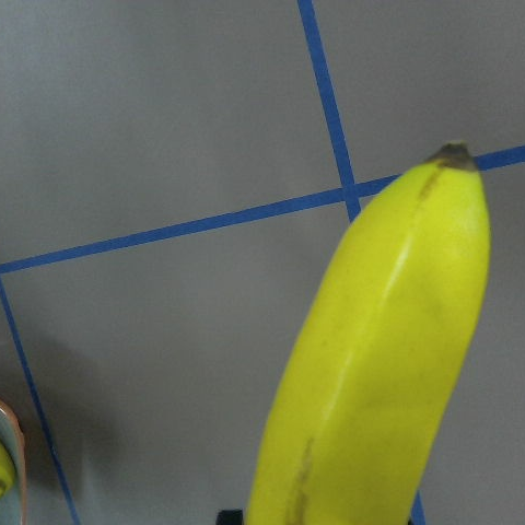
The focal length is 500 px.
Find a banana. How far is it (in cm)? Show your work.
Position in the image: (371, 374)
Edges: (308, 317), (458, 370)
Apparent span = √((458 - 308)² + (370 - 317)²) = 159 px
Actual span ≈ 3.9 cm
Distance from the camera = focal length · actual span / apparent span = 500 · 3.9 / 159 = 12.3 cm
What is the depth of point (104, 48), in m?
0.422
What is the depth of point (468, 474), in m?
0.378
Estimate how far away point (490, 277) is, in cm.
34.0
